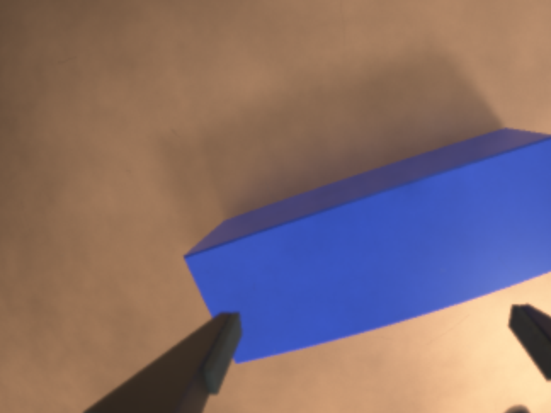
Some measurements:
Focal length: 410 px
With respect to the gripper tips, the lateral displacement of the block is 8 millimeters to the right.
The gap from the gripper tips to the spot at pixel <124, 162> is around 176 millimeters.
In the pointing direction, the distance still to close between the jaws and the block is 46 millimeters.
